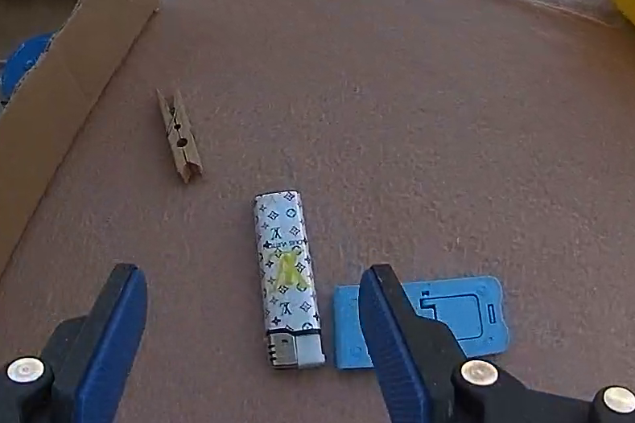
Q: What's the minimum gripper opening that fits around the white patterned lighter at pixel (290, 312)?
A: around 2.2 centimetres
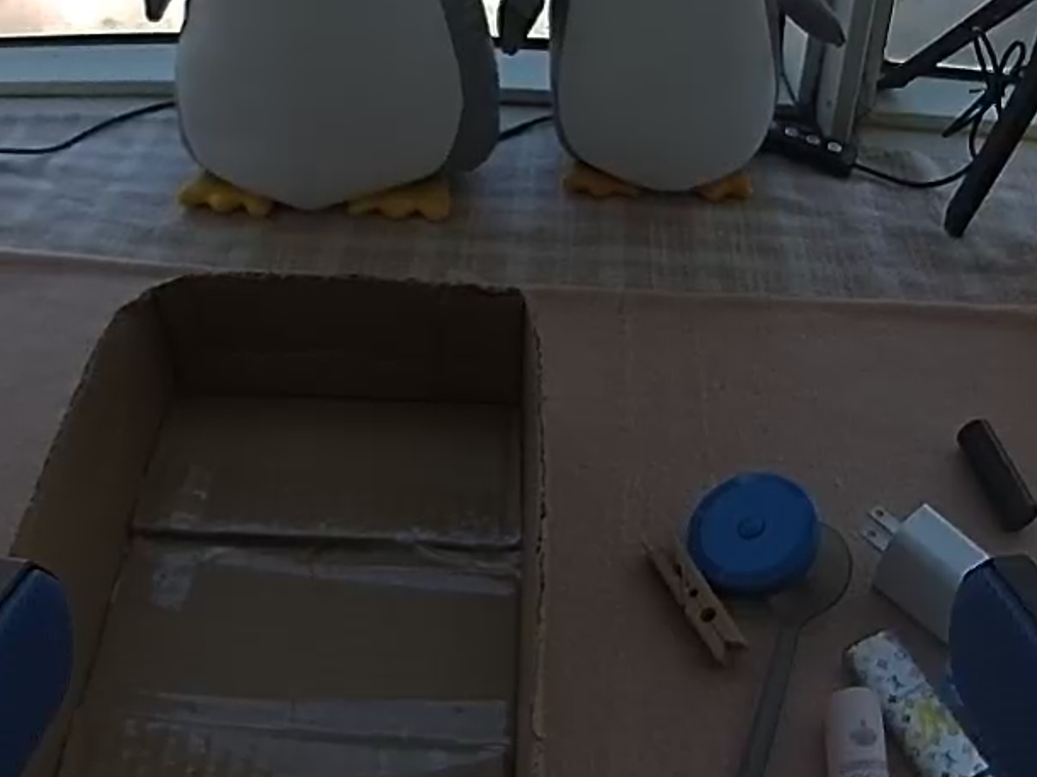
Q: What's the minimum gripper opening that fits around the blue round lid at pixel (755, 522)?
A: around 4.9 centimetres
